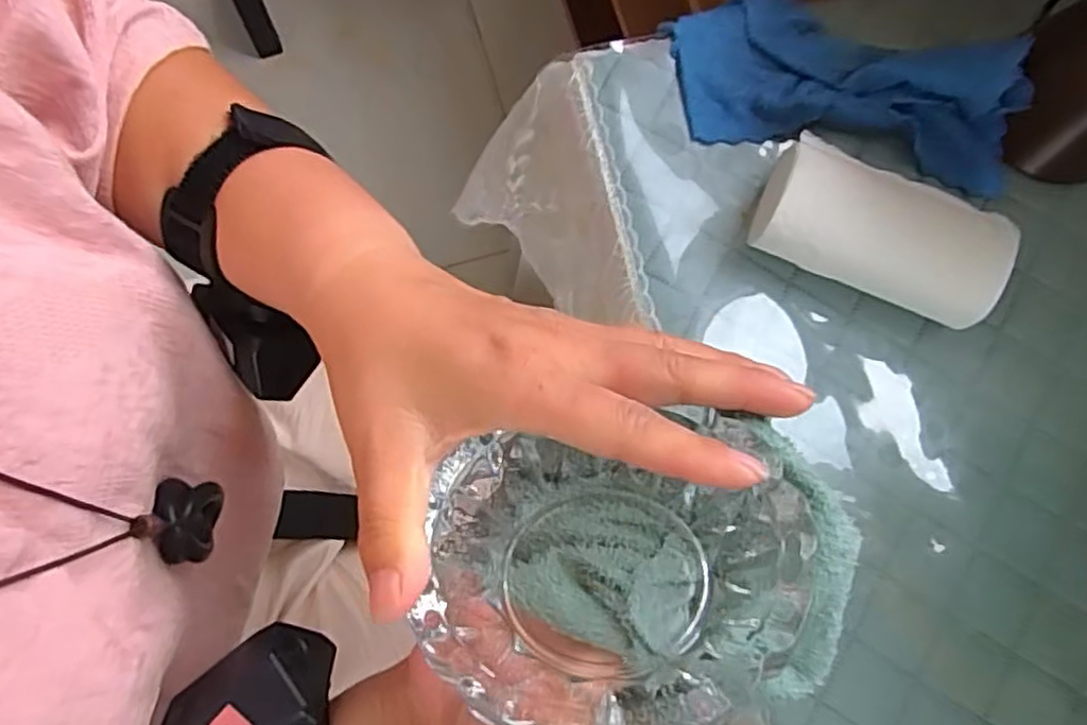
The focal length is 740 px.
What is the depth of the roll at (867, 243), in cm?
40.7
